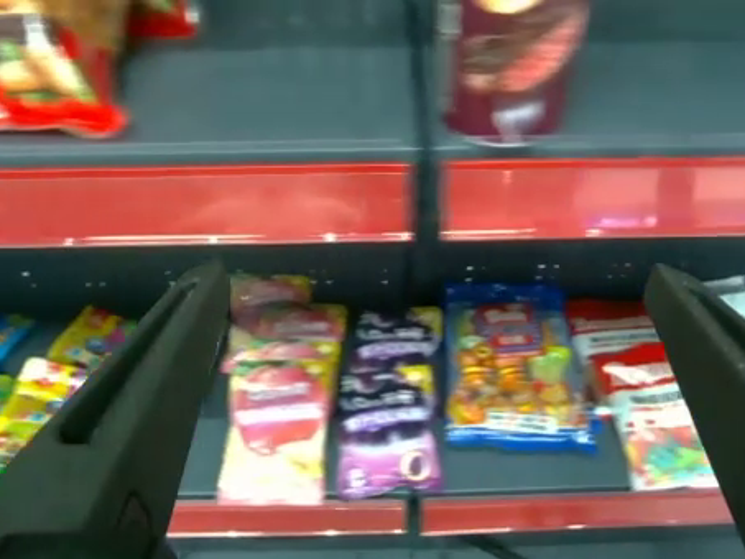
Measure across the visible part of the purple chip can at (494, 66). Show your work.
Physical size ≈ 5.2 cm
Opposite edges: (455, 61), (567, 76)
Size in pixels = √((567 − 455)² + (76 − 61)²) = 113 px
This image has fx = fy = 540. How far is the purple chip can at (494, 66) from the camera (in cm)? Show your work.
Depth = focal length × physical size / size in pixels = 540 × 5.2 / 113 = 24.8 cm
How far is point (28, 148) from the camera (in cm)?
27.7
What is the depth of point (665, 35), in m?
0.376
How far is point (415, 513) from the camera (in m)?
0.583
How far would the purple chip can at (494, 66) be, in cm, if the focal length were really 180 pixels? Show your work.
Depth = focal length × physical size / size in pixels = 180 × 5.2 / 113 = 8.3 cm
